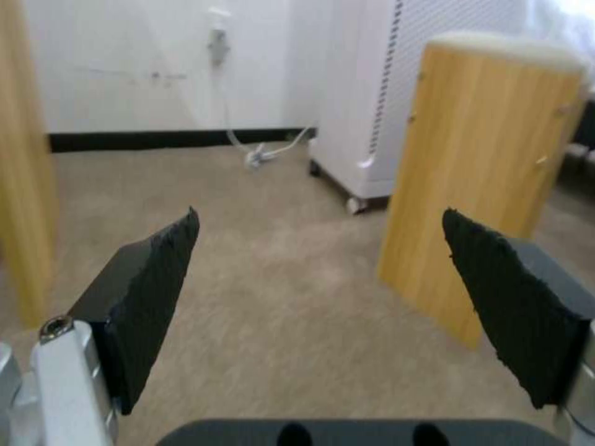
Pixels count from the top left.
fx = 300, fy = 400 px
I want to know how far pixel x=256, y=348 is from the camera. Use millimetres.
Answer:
approx. 518 mm
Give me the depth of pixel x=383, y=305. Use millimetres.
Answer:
approx. 653 mm
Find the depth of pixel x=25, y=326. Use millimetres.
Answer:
approx. 471 mm
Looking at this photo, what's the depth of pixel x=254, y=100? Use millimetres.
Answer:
approx. 1230 mm
